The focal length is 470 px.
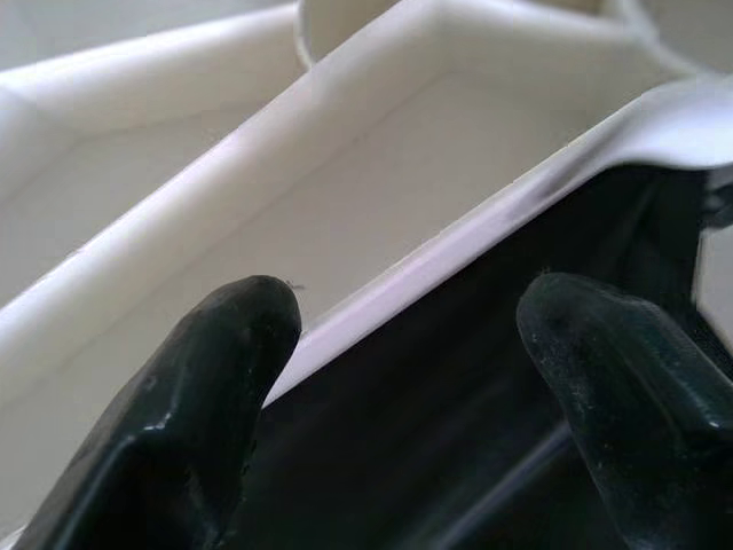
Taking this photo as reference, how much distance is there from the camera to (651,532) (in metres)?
0.064

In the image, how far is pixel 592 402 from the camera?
7.5cm

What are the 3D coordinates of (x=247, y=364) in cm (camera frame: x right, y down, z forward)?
(-1.9, 1.4, 7.2)

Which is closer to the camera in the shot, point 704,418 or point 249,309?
point 704,418

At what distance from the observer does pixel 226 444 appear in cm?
6.4

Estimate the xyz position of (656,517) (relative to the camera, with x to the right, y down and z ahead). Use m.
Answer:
(0.039, 0.033, 0.063)

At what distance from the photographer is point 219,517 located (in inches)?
2.50

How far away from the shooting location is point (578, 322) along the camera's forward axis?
0.260ft

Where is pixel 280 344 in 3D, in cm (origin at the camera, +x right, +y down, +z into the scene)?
(-1.7, 1.3, 8.6)

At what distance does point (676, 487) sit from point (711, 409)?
0.038 ft

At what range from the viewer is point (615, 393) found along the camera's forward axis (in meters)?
0.069

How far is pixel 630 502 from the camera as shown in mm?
67

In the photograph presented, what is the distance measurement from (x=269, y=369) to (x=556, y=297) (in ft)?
0.177

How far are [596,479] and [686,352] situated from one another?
0.026 metres

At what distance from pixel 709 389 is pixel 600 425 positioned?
0.060 ft

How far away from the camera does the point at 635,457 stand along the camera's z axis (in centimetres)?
6.6

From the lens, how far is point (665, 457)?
2.37 inches

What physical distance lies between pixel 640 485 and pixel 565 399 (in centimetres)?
2.0
